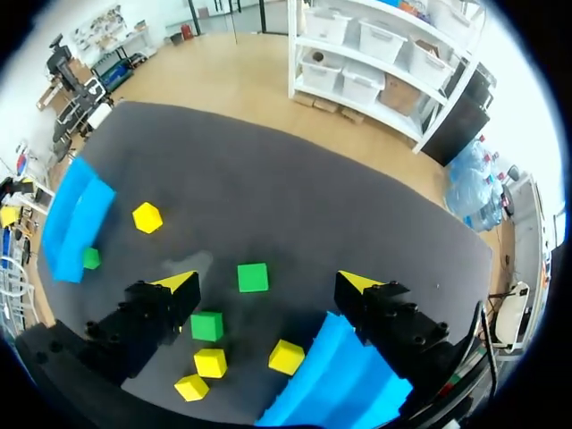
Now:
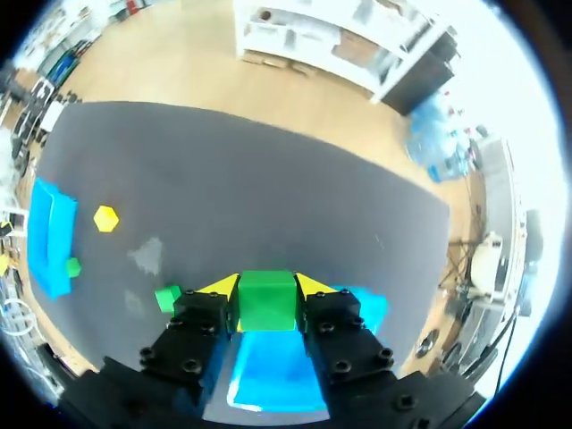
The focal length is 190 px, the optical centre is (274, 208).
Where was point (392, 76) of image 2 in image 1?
[433, 123]
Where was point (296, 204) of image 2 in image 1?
[368, 236]
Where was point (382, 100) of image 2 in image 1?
[424, 150]
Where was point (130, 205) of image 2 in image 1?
[180, 209]
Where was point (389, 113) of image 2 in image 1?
[430, 164]
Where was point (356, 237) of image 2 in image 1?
[418, 274]
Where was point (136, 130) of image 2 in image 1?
[200, 135]
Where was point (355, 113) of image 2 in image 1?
[398, 162]
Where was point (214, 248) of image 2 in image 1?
[276, 274]
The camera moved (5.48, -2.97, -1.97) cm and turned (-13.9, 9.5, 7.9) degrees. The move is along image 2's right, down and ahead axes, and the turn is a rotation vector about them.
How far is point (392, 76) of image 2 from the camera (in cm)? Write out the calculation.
Same point in image 1: (433, 123)
Lens distortion: too large to triangulate
Estimated depth ≈ 83.2 cm
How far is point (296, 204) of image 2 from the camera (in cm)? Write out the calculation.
Same point in image 1: (368, 236)
Lens distortion: too large to triangulate
Estimated depth ≈ 26.7 cm
